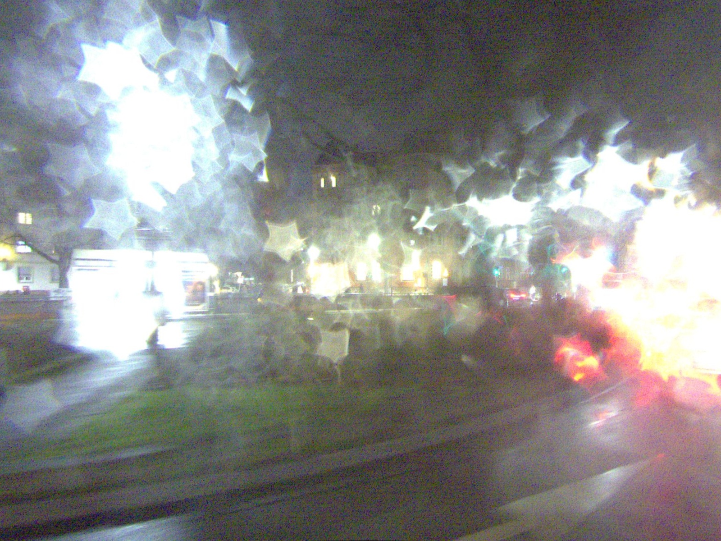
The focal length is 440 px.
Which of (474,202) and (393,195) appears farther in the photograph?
(393,195)

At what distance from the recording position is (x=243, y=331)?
859cm

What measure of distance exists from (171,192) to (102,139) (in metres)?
39.5

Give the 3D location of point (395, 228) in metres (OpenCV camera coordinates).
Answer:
(4.35, -5.10, 55.55)

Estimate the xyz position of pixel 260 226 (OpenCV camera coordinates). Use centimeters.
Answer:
(-149, -63, 666)

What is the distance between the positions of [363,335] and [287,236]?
3693cm

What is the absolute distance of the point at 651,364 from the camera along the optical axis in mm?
6417

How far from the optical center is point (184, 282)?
66.2ft

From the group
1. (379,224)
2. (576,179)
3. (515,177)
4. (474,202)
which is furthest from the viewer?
(379,224)

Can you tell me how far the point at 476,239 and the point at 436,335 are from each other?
10.8 ft

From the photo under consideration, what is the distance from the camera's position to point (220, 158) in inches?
309

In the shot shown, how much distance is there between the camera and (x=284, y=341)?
24.9 ft

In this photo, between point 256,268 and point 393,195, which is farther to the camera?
point 393,195

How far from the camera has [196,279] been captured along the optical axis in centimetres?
2046

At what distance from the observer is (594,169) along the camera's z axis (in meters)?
11.6

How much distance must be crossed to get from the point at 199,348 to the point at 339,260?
5045 centimetres

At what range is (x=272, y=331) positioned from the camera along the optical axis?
6.66m

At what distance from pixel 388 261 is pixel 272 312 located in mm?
49499

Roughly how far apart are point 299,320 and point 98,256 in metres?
13.7

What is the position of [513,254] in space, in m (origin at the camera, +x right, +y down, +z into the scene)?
(20.41, -2.09, 58.71)

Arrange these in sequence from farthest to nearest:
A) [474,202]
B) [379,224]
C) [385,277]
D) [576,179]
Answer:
[379,224]
[385,277]
[576,179]
[474,202]

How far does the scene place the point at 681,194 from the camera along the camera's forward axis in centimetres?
625

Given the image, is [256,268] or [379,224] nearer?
[256,268]
